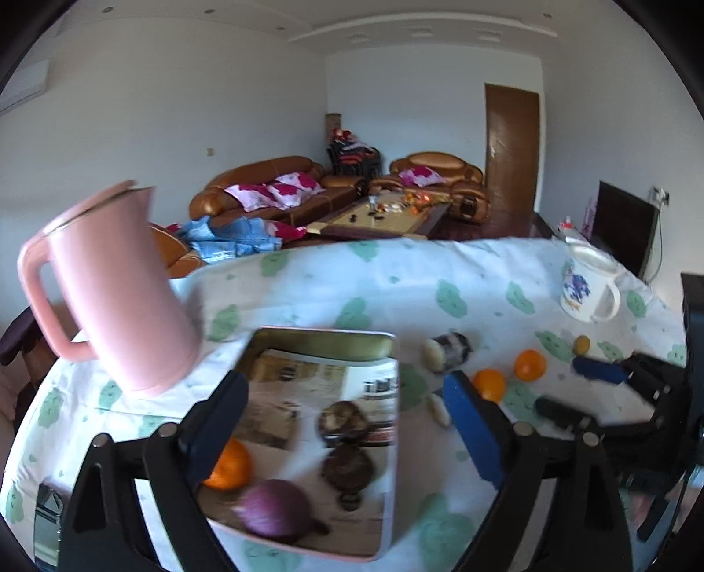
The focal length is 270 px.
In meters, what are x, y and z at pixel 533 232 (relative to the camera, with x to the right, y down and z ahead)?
(2.536, -0.918, 2.867)

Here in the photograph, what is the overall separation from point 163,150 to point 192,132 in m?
0.39

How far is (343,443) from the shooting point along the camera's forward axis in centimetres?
19.1

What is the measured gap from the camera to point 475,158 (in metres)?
3.34

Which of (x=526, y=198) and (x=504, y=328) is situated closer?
(x=504, y=328)

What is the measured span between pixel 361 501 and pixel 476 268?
35.8 centimetres

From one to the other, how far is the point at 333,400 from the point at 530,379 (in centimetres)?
21.0

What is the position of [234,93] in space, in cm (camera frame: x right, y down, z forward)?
(-126.2, -237.6, 220.8)

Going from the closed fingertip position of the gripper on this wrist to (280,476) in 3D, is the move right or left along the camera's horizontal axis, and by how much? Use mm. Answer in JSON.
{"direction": "left", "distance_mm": 52}

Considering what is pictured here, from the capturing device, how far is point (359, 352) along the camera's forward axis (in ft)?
0.91

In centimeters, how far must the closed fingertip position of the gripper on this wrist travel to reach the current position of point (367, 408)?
12.5

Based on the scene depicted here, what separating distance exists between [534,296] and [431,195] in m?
1.99

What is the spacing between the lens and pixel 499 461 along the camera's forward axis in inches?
2.47

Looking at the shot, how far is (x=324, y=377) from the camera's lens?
0.895 ft

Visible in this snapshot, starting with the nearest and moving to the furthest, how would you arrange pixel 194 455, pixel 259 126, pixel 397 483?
pixel 194 455 → pixel 397 483 → pixel 259 126

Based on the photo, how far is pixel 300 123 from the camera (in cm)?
330.4

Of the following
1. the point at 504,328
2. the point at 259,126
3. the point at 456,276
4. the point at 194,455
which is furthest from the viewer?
the point at 259,126

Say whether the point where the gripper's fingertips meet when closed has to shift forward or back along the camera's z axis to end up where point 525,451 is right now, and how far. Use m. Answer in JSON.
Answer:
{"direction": "back", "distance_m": 0.071}

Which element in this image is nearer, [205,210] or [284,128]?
[205,210]

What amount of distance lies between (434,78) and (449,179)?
1.80 metres

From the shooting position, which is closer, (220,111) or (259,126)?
(220,111)

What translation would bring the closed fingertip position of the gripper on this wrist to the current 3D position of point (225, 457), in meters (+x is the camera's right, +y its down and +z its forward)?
(-0.086, 0.079, 0.027)

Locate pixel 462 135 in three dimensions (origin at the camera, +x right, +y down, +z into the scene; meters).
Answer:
(1.793, -2.521, 3.233)

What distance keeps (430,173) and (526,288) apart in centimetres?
332.8

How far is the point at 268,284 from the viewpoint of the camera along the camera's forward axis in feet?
1.22

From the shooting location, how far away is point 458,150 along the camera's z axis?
11.113ft

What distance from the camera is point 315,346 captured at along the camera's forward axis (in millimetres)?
284
